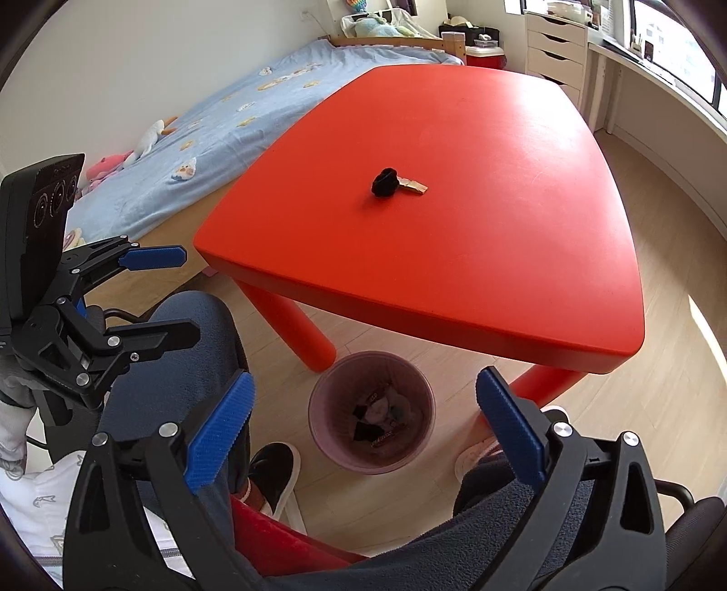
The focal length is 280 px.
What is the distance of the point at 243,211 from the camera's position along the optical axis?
0.322 m

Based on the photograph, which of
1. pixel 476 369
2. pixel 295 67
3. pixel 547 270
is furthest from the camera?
pixel 295 67

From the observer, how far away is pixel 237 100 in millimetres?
1003

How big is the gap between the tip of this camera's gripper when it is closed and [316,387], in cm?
36.1

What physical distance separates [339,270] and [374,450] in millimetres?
463

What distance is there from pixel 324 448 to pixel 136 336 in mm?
377

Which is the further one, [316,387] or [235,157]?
[235,157]

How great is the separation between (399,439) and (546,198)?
0.527 metres

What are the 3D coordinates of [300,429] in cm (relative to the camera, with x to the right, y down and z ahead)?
(-15.5, 33.5, 62.9)

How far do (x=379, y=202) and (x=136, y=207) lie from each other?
2.377ft

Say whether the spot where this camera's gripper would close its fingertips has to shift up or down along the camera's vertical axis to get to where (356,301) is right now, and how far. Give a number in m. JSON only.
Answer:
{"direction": "up", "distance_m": 0.031}

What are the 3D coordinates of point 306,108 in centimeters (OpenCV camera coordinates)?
(-15.6, -51.6, 64.1)

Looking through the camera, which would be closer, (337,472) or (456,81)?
(456,81)

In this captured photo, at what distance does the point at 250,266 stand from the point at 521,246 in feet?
0.847

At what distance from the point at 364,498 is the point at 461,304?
21.90 inches

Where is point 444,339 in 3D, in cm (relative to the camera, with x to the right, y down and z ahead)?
(6.5, 3.6, 21.8)

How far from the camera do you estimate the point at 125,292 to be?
65.4cm

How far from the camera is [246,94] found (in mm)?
1028

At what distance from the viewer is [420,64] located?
0.567 m

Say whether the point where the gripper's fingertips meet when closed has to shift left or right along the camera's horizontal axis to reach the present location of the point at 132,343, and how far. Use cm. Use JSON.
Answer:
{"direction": "left", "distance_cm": 11.7}

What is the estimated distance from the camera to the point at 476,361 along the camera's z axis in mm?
629

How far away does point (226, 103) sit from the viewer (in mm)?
1032

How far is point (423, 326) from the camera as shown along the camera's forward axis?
8.51 inches

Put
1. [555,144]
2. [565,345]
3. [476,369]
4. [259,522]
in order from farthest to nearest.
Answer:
[476,369]
[555,144]
[259,522]
[565,345]

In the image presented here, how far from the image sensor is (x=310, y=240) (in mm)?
267

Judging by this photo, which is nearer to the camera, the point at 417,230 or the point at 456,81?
the point at 417,230

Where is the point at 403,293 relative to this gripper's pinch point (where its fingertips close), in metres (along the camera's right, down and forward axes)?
(0.030, -0.037, 0.086)
